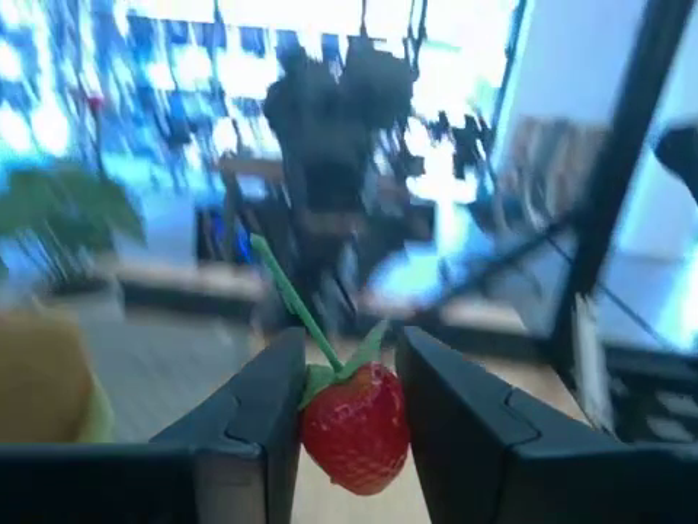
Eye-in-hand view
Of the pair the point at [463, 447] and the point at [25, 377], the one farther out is the point at [25, 377].
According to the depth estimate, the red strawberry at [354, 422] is 9.0 cm from the camera.
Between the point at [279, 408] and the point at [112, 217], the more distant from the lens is the point at [112, 217].
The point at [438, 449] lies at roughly 8.1 cm from the camera.
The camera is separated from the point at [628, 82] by 53.5 cm.
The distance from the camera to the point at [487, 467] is 6.4 cm.
